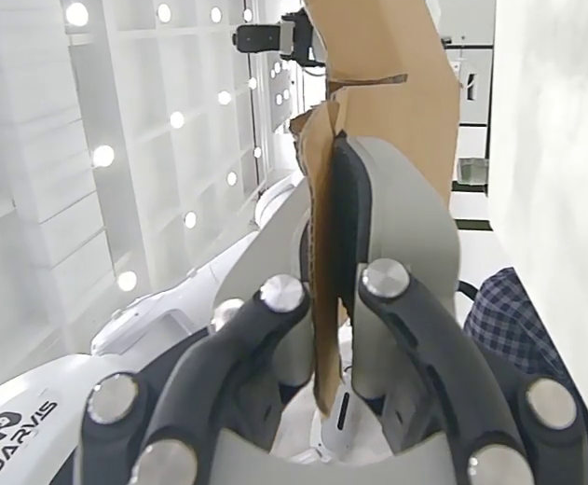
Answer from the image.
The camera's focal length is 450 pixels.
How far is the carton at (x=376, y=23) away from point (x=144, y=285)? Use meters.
around 6.07 metres
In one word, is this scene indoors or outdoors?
Indoors
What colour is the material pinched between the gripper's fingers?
Light brown
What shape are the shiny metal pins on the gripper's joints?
The metal pins have round, flat ends.
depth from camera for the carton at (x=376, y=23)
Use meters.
around 0.12 metres
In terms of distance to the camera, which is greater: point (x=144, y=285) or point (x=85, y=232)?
point (x=144, y=285)
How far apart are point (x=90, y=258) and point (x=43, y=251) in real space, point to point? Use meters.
around 0.55 metres
